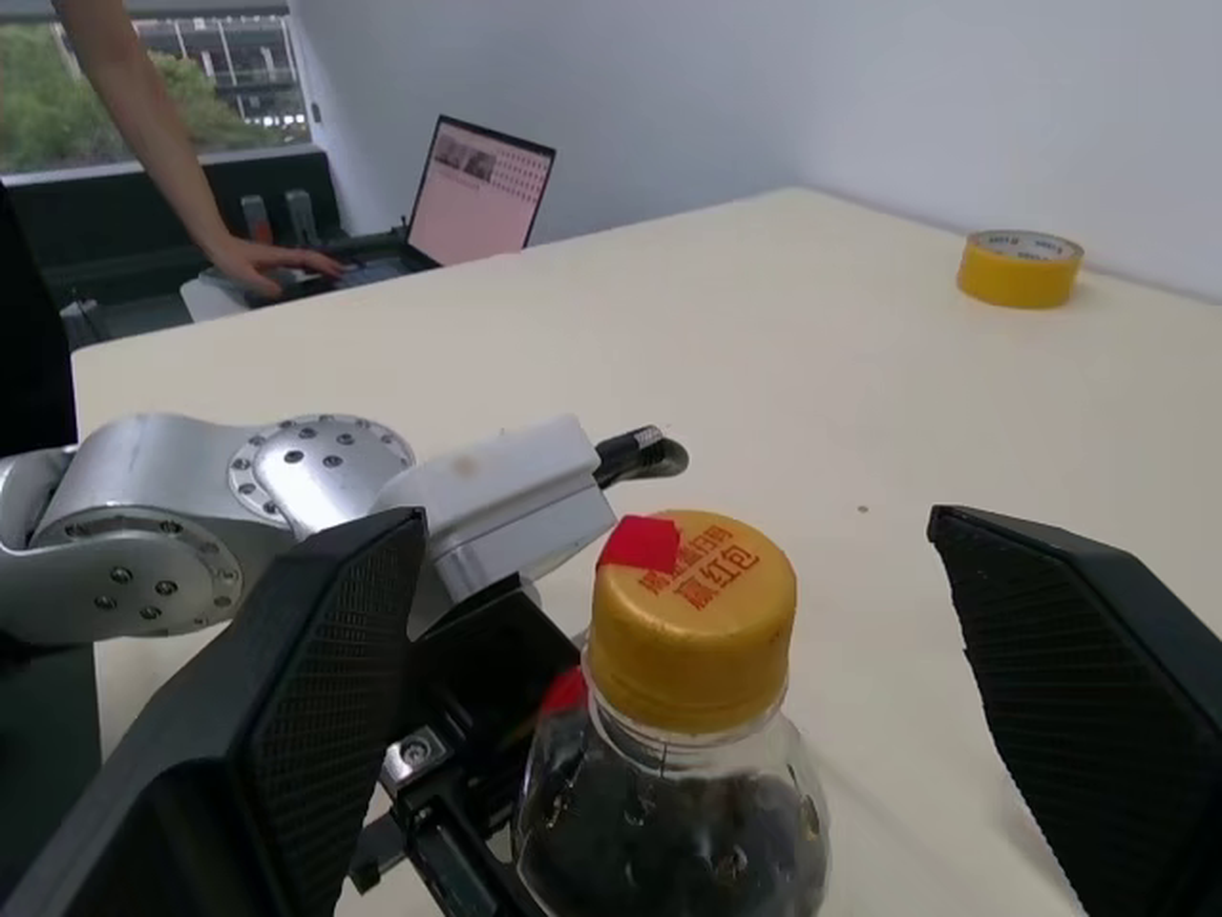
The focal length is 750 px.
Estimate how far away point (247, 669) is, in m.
0.062
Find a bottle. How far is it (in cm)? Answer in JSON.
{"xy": [673, 801], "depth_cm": 10.7}
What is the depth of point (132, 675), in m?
0.299
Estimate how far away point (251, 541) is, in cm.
20.1
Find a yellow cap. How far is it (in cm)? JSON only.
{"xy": [690, 648], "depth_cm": 9.3}
